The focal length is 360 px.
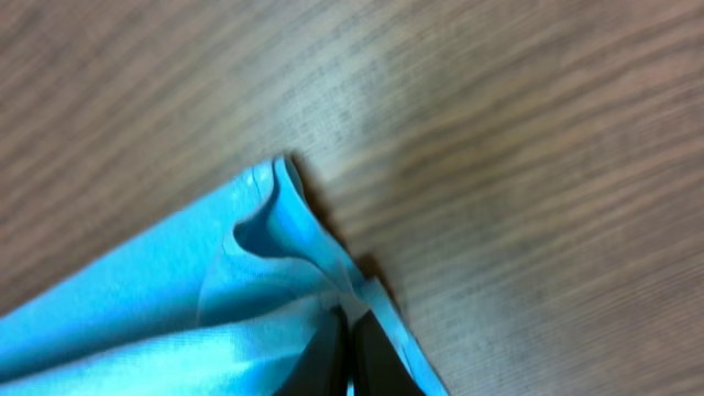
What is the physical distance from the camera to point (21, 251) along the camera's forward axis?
6.88 inches

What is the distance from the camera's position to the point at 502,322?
0.165 meters

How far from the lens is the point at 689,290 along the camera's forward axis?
156mm

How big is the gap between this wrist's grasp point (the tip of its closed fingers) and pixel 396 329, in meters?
0.081

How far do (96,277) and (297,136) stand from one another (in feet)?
0.397

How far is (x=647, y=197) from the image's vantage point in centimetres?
14.9

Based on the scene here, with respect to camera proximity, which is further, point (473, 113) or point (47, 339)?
point (47, 339)

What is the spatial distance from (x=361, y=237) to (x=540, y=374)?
0.358 feet

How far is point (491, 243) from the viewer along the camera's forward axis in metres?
0.158

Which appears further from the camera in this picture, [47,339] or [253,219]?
[47,339]

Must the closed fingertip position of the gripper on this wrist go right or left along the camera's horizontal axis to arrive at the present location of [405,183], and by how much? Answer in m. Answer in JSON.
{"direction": "right", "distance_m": 0.025}

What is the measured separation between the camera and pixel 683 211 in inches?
5.87

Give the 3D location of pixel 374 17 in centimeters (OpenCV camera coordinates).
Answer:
(1.0, -7.2, 14.2)

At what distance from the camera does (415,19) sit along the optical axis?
0.465 ft

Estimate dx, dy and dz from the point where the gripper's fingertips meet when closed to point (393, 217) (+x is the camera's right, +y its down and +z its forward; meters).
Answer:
(0.020, -0.026, 0.064)

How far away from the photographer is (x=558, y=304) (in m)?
0.161

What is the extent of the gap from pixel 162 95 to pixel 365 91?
0.088 meters

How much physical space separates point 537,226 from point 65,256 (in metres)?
0.223

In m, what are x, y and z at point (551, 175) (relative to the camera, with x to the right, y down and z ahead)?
(0.086, -0.009, 0.150)

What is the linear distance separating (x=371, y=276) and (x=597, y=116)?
0.116 metres

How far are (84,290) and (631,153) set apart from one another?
0.841 ft

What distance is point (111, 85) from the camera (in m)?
0.155

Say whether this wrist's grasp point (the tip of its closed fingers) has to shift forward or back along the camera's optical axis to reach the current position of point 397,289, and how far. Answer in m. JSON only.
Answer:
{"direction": "forward", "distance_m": 0.070}

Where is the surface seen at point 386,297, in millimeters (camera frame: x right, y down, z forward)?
(17, 46, 163)

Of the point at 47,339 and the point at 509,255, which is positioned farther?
the point at 47,339
